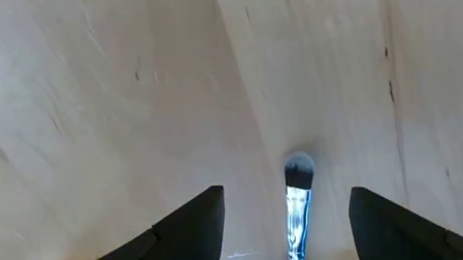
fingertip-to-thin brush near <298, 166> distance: 0.018 meters.
